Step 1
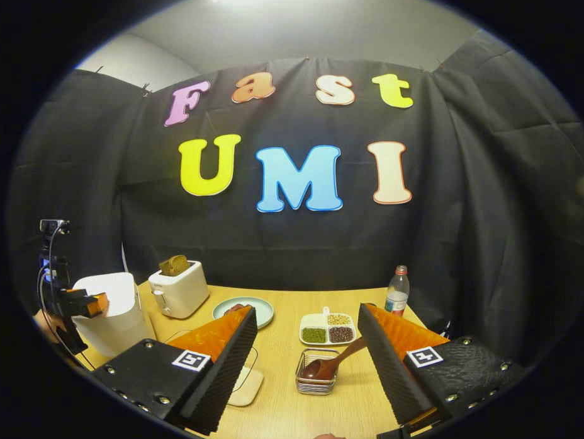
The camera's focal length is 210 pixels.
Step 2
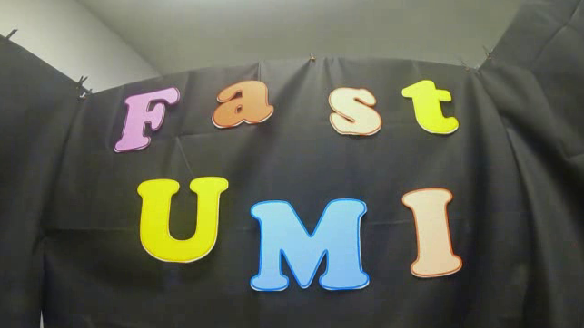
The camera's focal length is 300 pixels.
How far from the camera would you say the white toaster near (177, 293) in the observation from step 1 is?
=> 20.3 in
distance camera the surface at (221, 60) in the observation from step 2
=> 107.6 in
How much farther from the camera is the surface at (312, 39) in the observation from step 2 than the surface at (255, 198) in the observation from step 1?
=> 64.8 in
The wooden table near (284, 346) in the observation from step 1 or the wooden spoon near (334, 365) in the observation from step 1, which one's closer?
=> the wooden spoon
